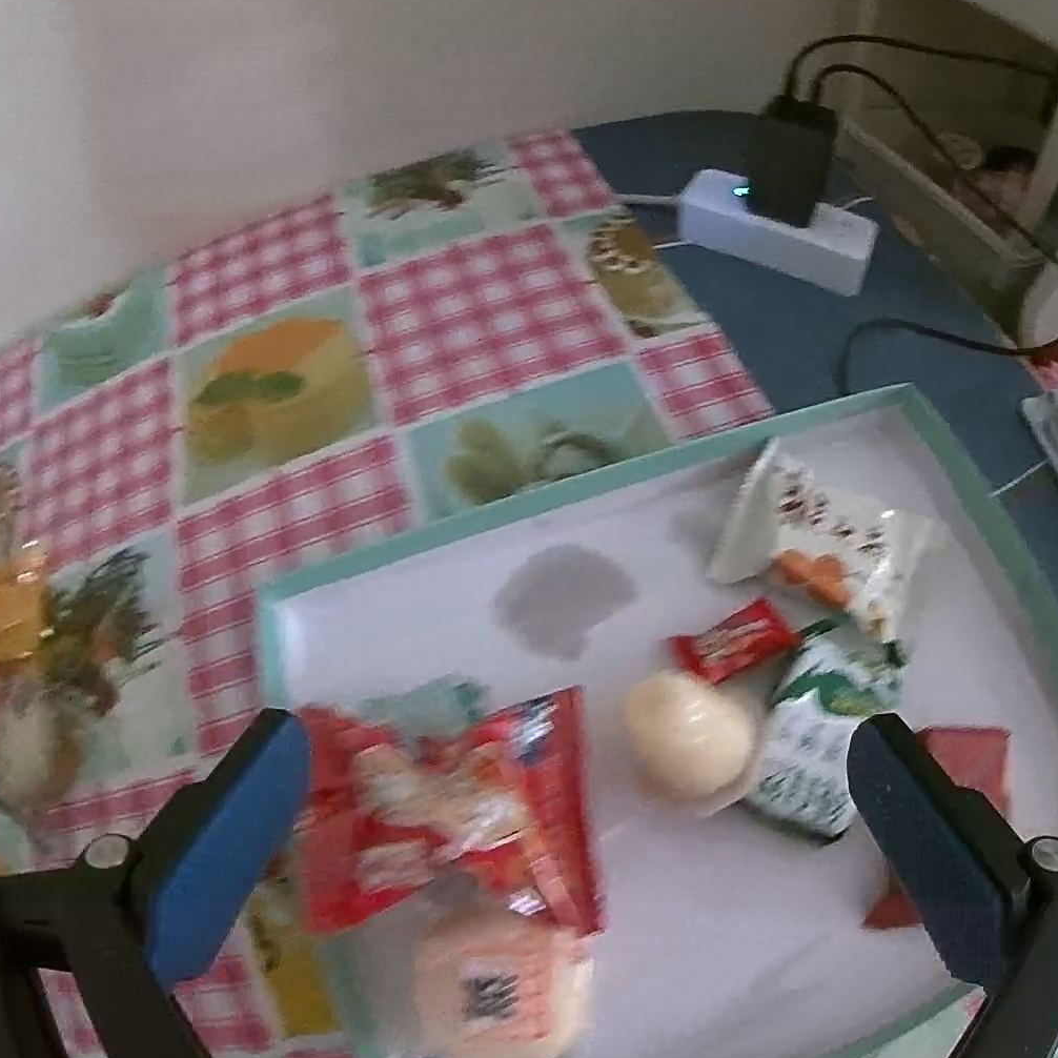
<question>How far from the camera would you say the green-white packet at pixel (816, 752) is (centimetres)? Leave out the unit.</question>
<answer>19.3</answer>
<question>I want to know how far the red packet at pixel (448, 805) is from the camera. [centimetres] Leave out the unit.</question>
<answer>15.0</answer>
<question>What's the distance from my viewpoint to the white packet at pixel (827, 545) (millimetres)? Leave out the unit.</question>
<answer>236</answer>
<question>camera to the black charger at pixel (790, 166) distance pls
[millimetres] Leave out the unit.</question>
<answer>294</answer>
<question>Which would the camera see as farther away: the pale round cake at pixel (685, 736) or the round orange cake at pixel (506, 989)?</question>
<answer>pale round cake</answer>
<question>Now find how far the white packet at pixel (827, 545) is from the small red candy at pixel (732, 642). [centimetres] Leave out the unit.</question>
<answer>5.5</answer>
